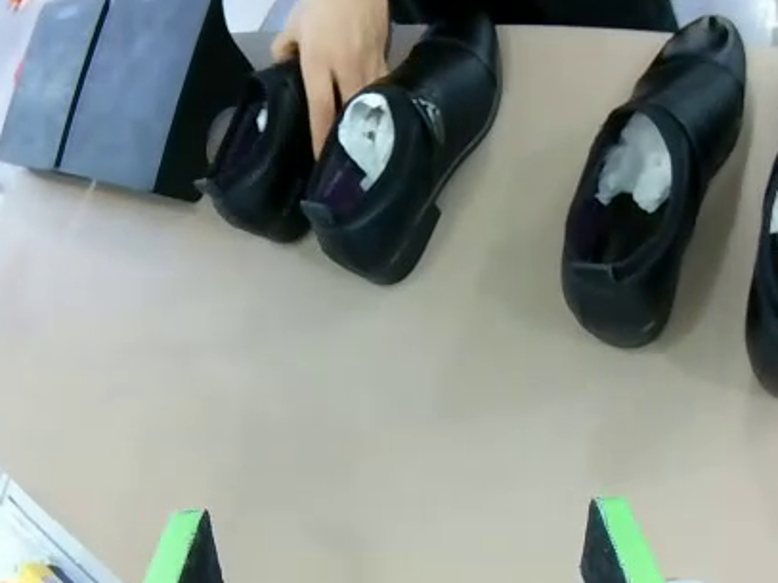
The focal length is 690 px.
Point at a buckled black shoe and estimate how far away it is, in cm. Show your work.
Pixel: (404, 134)
Endpoints: (347, 106), (458, 166)
Apparent size = sqrt((458 - 347)**2 + (166 - 106)**2) = 126 px
Actual size ~ 9.7 cm
Depth = focal length * actual size / apparent size = 690 * 9.7 / 126 = 53.1 cm
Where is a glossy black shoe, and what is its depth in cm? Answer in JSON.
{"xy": [692, 69], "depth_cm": 42.8}
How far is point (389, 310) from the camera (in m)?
0.543
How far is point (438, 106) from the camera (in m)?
0.506
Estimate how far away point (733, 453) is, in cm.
38.4
